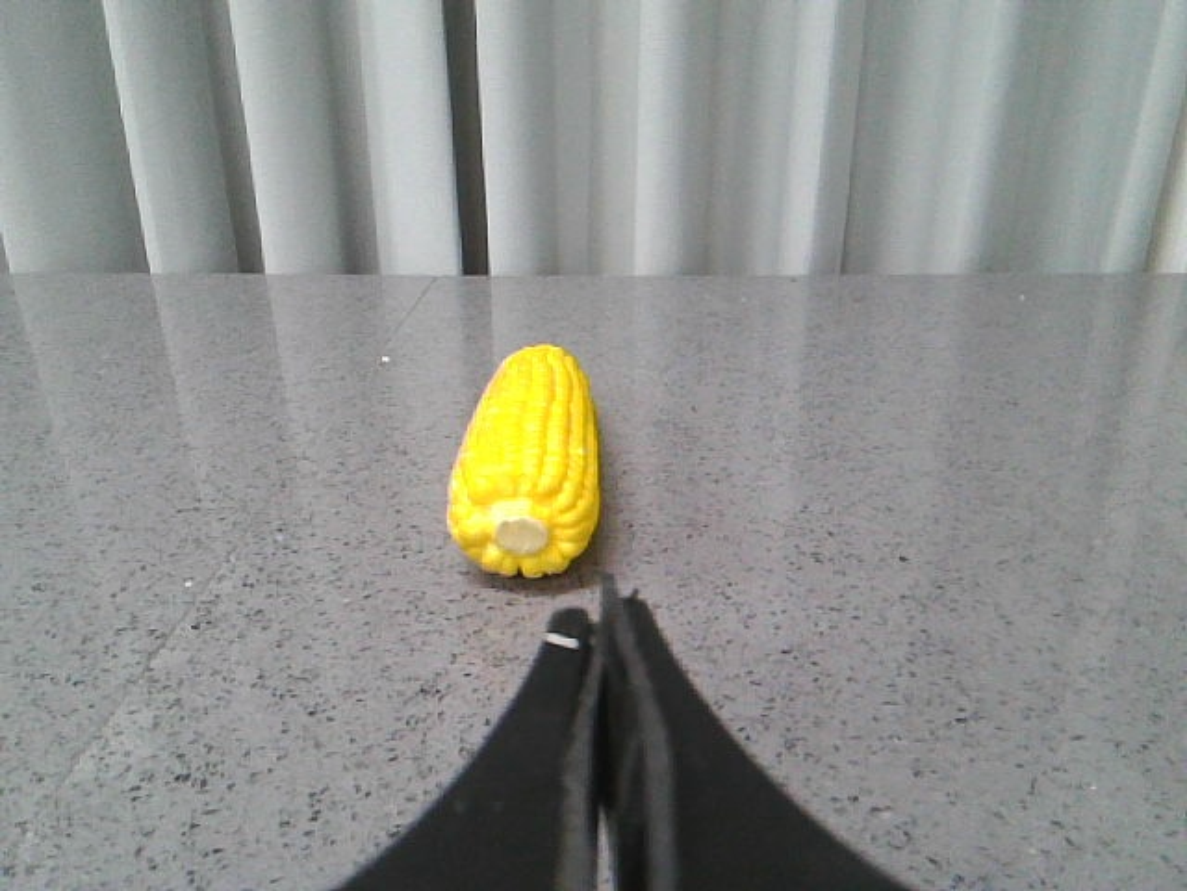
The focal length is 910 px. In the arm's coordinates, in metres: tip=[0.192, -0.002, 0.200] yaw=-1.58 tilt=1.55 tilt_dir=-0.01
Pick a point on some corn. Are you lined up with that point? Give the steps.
Corn: at (529, 459)
Where the gripper would land if lowered straight down: below the image
Error right in the image ~ -0.026 m
Error up in the image ~ 0.174 m
Image right, in the arm's axes = (cos(yaw), sin(yaw)) = (cos(-1.58), sin(-1.58)) = (-0.009, -1.000)
Image up, in the arm's axes = (-sin(yaw), cos(yaw)) = (1.000, -0.009)
Move = error right * image right + error up * image up = -0.026 * (-0.009, -1.000) + 0.174 * (1.000, -0.009) = (0.174, 0.024) m
Goal = tip + move = (0.192, -0.002) + (0.174, 0.024) = (0.366, 0.022) m
Length of the move = sqrt(0.174**2 + 0.024**2) = 0.176 m
Lined up (within 0.02 m)? 0.176 >= 0.02, so no
